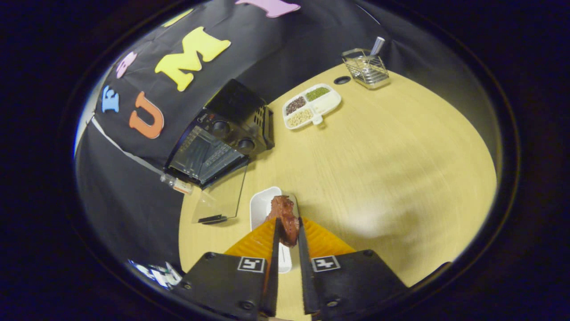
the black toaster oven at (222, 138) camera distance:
28.8 cm
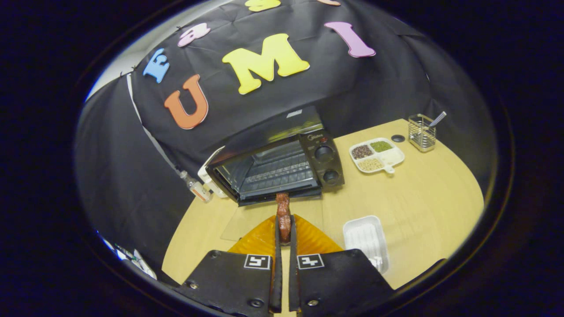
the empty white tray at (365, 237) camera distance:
19.9 cm
